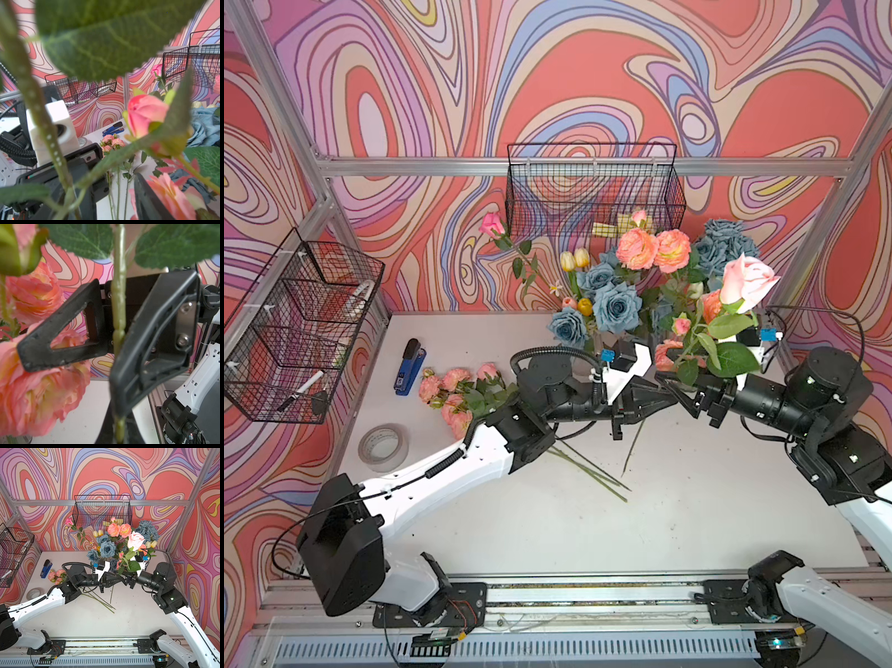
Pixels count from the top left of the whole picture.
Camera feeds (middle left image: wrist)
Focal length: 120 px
Query: Can you tell how far the surface at <219, 332> is from the camera?
A. 17.1 cm
B. 34.0 cm
Result: B
Query: Between the surface at <219, 332> and the surface at <217, 336>, what's the distance?
Result: 1.2 cm
Query: Tell me the distance from the camera to the surface at <210, 427>.
A. 42.8 cm
B. 61.2 cm
Result: A
Query: Which object has the greater depth, the surface at <96, 296> or the surface at <136, 429>?
A. the surface at <136, 429>
B. the surface at <96, 296>
Result: B
Query: Could you work out the distance between the surface at <218, 435> and the surface at <136, 429>?
A. 217.7 cm
B. 57.1 cm
C. 111.4 cm
Result: B
Query: Tell me: the surface at <209, 263> or the surface at <217, 336>, which is nearer the camera?
A. the surface at <217, 336>
B. the surface at <209, 263>
Result: A
